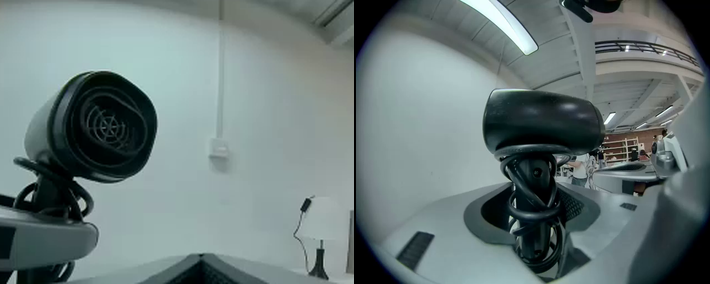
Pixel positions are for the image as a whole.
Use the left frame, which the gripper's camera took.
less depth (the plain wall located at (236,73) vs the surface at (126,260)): surface at (126,260)
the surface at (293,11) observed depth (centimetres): 138.0
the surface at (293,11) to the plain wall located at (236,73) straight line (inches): 38.1
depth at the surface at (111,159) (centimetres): 12.7
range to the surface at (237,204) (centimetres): 94.2
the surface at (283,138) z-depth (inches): 42.1
